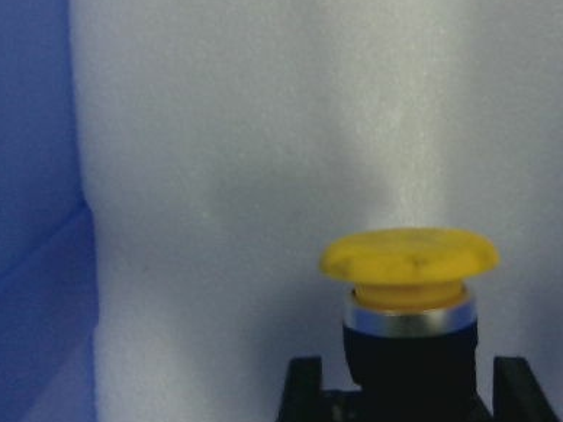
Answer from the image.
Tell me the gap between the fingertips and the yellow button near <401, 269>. approx. 3.3 cm
